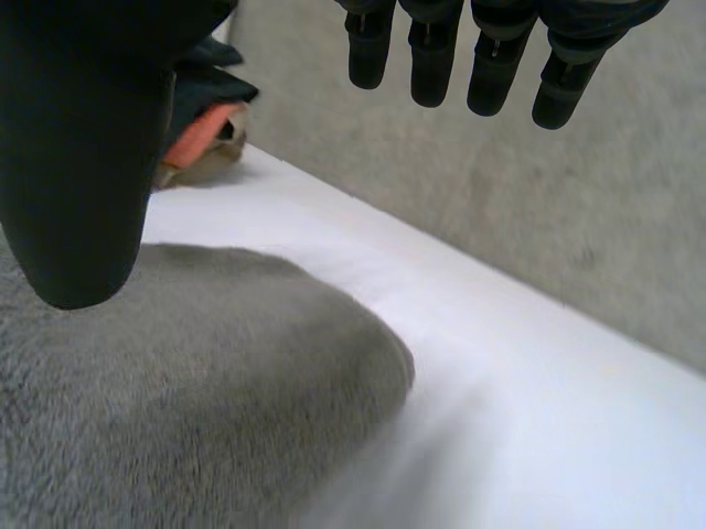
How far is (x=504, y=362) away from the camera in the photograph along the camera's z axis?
0.392 metres

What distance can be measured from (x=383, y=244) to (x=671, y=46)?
40.7cm

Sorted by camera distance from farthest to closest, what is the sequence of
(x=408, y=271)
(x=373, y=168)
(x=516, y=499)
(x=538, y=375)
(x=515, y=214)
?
(x=373, y=168) > (x=515, y=214) > (x=408, y=271) > (x=538, y=375) > (x=516, y=499)

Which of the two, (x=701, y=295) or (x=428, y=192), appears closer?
(x=701, y=295)

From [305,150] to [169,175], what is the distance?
14.49 inches

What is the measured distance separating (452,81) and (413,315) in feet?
1.329

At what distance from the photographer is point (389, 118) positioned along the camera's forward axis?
0.716m

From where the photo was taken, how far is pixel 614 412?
373mm

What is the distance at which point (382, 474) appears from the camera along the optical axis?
23.6 cm

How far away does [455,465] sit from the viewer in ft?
0.843

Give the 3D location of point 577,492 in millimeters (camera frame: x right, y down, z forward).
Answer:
(143, 145, 269)

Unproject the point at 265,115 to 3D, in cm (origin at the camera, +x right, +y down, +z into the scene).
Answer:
(-16.8, -29.3, 86.9)

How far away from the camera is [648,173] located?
1.740ft

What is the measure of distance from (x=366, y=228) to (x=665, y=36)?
42.4 cm

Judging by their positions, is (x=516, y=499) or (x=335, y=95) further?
(x=335, y=95)

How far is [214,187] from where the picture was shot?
1.863 ft

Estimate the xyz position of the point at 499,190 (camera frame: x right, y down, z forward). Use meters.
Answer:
(0.220, -0.104, 0.636)

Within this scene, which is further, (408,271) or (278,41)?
(278,41)

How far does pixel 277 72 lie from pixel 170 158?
433 mm

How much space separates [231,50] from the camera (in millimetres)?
557

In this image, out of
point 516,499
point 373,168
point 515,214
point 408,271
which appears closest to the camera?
point 516,499

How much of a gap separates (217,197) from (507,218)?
40.7cm

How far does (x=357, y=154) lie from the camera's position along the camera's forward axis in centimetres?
76.2
